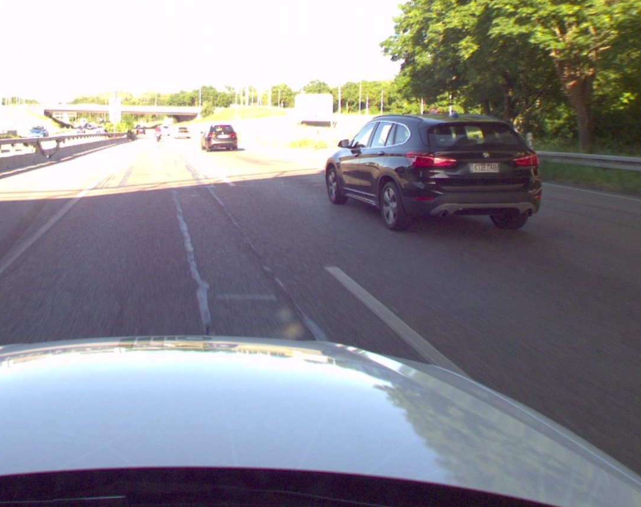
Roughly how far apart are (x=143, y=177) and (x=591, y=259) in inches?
453

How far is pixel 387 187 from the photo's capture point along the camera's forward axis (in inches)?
342

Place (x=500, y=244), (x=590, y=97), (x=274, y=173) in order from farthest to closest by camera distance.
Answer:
(x=590, y=97) > (x=274, y=173) > (x=500, y=244)

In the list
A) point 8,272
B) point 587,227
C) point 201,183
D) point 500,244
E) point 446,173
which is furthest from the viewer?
point 201,183

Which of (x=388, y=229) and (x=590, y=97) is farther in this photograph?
(x=590, y=97)

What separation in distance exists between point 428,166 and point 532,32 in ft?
55.8

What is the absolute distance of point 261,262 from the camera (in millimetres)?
6539

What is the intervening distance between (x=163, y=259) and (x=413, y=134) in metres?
3.82

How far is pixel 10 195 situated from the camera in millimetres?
10647

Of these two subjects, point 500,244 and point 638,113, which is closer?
point 500,244

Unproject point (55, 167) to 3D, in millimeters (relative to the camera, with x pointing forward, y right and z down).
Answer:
(17656, -8724, -2536)

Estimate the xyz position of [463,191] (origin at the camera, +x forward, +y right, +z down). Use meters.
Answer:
(7.21, 1.52, -0.74)

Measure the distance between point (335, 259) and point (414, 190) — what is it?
5.49ft

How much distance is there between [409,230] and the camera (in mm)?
8087

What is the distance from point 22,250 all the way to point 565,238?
22.3 ft

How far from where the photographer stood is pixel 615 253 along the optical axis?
25.3 ft

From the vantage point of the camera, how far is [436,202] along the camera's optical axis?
737 cm

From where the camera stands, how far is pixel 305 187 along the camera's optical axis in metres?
13.7

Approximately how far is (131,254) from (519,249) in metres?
4.52

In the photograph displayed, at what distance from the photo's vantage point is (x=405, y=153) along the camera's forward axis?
8.03m

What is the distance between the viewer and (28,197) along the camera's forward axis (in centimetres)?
1060

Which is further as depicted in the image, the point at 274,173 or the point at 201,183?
the point at 274,173

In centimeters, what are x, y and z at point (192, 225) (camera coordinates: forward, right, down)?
(846, -189, -34)
